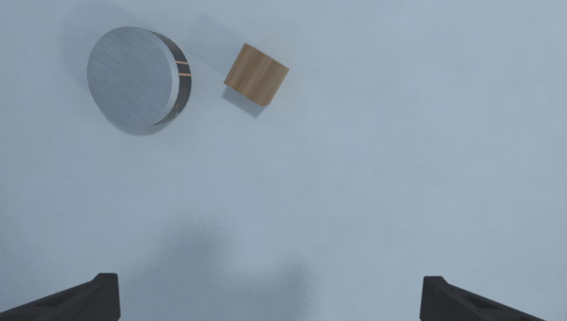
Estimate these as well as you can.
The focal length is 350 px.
1. Please tell me the depth of the block seen at (256,75) as seen from the camera. No need to be exact.
11 inches.
2. Could you estimate how far the can seen at (138,77) is from the camera? No need to be exact.
12 inches.
3. I want to know how far the surface at (47,41) is from the camera. No need to be exact.
13 inches.
4. How far are the block seen at (256,75) and the can seen at (138,77) from each other? No need to be exact.
4 inches.
5. Depth of the surface at (389,90) from the viewer? No need to be exact.
12 inches.
